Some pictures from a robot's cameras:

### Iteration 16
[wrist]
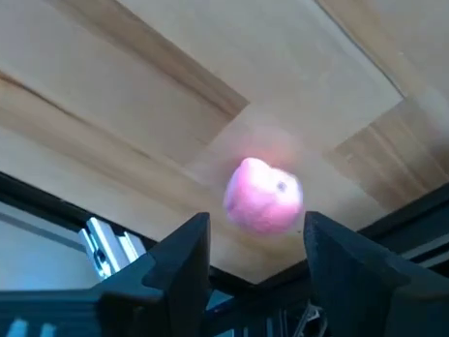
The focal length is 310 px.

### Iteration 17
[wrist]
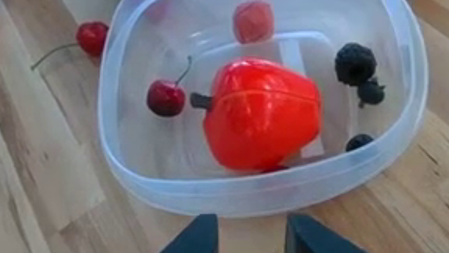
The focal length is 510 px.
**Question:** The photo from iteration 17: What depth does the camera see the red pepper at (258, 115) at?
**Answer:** 26.1cm

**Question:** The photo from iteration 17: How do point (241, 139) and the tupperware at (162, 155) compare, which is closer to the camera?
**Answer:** point (241, 139)

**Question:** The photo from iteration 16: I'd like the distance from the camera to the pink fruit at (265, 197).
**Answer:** 12.1cm

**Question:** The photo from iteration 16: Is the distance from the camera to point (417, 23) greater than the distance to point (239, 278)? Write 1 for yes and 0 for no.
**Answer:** 0

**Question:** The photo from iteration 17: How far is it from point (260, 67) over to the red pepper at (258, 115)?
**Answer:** 2.7cm

